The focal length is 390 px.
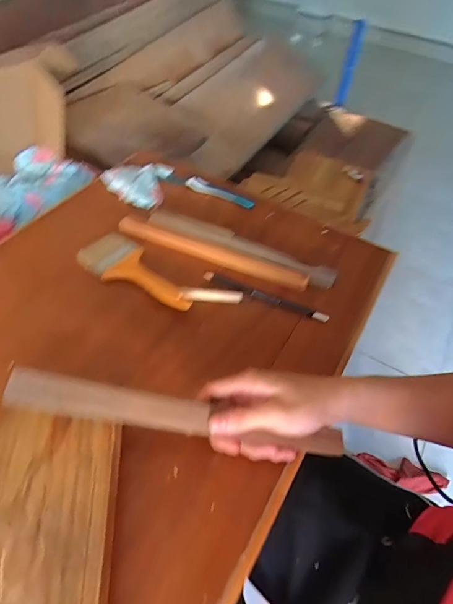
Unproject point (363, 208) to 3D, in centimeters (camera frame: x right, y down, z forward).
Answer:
(38.6, -26.4, 110.0)

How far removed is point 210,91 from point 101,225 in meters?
0.92

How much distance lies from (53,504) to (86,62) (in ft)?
4.38

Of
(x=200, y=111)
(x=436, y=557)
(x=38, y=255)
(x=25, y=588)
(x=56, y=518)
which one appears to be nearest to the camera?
(x=25, y=588)

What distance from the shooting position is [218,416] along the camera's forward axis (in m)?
0.36

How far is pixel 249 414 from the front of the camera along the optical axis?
0.36 meters

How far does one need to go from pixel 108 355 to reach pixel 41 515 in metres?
0.18

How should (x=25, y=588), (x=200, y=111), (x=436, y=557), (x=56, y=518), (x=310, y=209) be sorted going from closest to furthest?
(x=25, y=588)
(x=56, y=518)
(x=436, y=557)
(x=310, y=209)
(x=200, y=111)

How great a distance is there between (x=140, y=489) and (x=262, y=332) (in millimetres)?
229

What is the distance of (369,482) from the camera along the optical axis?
0.50m

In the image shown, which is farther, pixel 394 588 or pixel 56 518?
pixel 394 588

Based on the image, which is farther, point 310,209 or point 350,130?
point 350,130

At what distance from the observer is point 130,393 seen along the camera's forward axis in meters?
0.36

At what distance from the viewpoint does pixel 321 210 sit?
1.03 metres

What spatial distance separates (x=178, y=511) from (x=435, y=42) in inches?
88.86

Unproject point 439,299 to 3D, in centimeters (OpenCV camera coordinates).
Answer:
(79.4, -0.8, 146.0)

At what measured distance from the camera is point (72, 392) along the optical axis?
34.3 cm

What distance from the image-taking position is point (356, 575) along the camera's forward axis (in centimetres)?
40.8

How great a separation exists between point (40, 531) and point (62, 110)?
2.303 feet

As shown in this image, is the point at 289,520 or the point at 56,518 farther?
the point at 289,520

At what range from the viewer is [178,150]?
1045 millimetres

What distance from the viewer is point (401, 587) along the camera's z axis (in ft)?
1.40

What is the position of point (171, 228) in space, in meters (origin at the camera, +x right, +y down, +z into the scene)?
(-0.081, -0.108, 0.571)
